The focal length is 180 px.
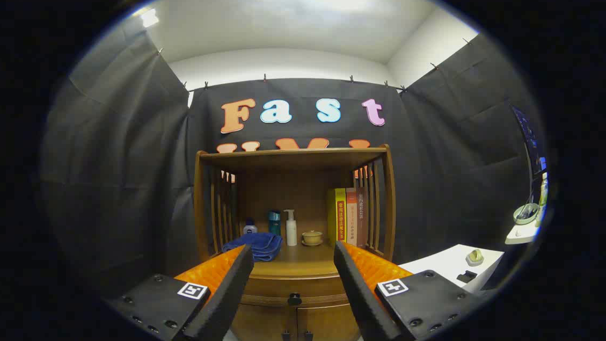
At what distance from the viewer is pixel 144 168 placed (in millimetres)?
768

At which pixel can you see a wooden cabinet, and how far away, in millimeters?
(294, 277), 416 millimeters

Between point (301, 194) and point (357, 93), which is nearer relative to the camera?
point (301, 194)

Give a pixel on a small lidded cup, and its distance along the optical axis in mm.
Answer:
(313, 238), 701 mm

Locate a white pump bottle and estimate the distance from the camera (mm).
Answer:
[291, 229], 740 mm

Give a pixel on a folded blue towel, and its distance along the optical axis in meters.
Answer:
[256,243], 0.562 meters

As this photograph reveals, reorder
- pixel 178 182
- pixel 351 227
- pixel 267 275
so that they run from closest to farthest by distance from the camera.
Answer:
pixel 267 275
pixel 351 227
pixel 178 182

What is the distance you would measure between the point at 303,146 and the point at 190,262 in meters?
1.398

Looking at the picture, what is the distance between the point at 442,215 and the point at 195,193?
66.12 inches

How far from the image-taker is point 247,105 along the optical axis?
4.960ft

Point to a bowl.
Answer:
[525, 213]

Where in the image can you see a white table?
[455,263]

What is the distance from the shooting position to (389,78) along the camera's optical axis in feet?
7.027

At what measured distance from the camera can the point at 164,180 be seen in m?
0.955

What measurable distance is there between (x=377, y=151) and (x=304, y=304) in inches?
22.78

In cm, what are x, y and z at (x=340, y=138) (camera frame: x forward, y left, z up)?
(145.3, -31.6, 31.4)

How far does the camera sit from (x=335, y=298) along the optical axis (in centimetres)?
37.9

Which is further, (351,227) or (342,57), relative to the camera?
(342,57)

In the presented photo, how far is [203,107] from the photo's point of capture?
4.788 feet

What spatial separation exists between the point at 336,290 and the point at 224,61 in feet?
9.853

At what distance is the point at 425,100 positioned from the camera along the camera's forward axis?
1.350m

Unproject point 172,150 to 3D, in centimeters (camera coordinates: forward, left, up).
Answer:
(108.2, 100.7, 18.9)

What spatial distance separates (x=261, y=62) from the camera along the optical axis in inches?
76.83
